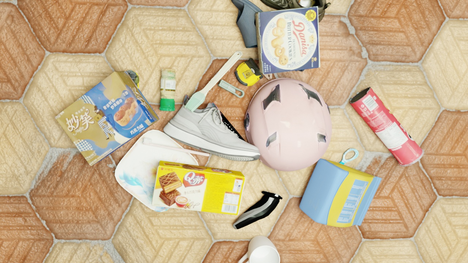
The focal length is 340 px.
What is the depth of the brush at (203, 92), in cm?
88.0
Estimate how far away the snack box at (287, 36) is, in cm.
80.7
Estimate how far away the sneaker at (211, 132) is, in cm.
86.9
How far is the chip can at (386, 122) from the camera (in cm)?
91.7
